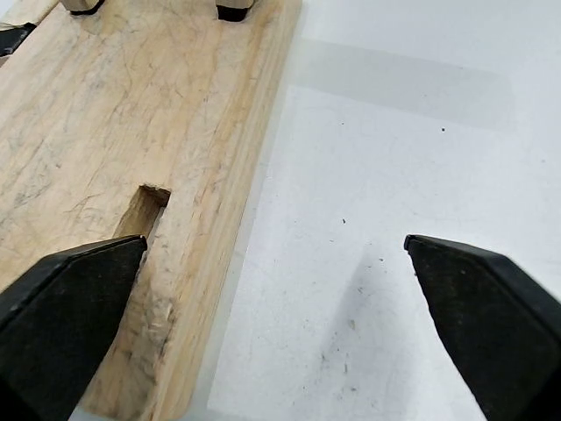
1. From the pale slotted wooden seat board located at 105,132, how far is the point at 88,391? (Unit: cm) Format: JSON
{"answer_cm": 9.3}
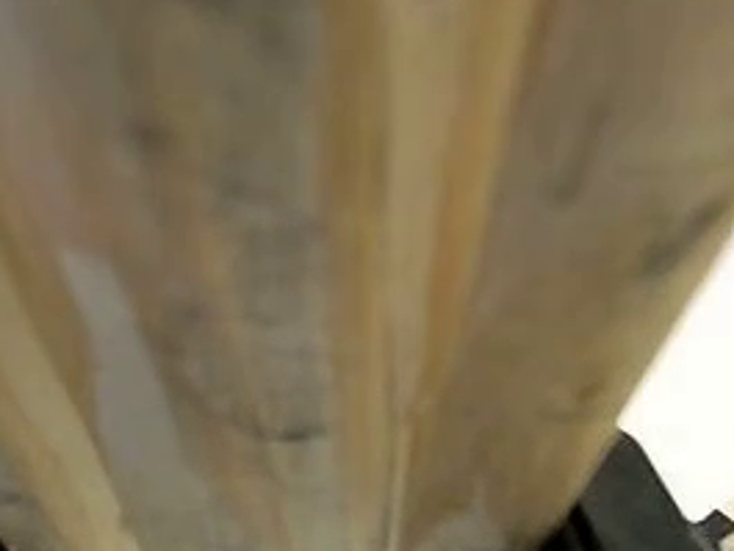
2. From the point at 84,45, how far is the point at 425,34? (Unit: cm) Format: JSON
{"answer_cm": 1.5}
